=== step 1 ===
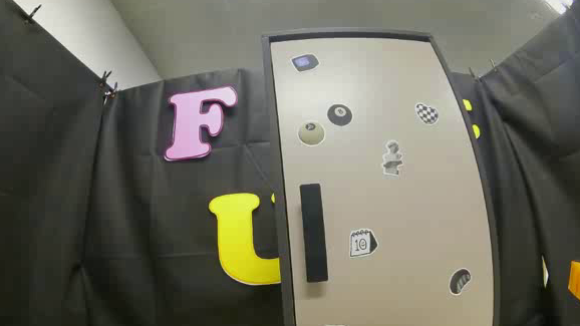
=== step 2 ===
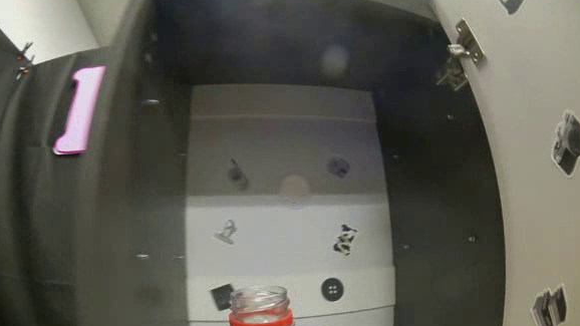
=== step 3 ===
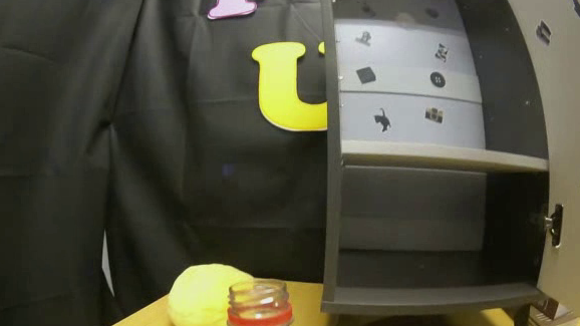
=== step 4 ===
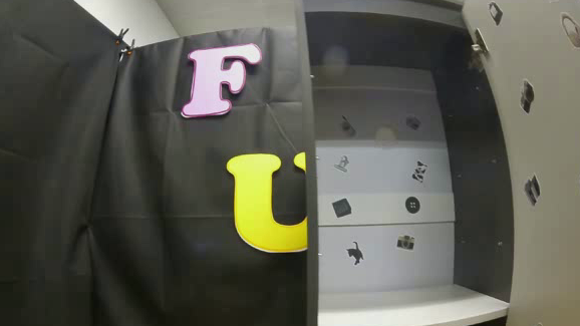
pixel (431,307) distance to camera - 452 mm
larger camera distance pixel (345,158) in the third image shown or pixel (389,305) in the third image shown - pixel (345,158) in the third image shown
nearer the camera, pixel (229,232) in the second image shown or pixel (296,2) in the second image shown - pixel (296,2) in the second image shown
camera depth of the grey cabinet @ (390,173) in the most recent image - 716 mm
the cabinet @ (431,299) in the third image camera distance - 327 mm
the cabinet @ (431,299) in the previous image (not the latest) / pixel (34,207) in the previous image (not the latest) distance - 1007 mm
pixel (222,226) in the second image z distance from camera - 480 mm
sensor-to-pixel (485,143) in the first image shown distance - 1114 mm
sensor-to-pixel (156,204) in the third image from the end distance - 314 mm
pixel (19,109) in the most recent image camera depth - 759 mm
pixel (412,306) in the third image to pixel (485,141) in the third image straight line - 484 mm
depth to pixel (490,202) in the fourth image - 521 mm
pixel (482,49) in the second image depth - 287 mm
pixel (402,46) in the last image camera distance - 644 mm
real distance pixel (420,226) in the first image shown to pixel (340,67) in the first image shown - 350 mm
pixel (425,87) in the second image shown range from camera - 426 mm
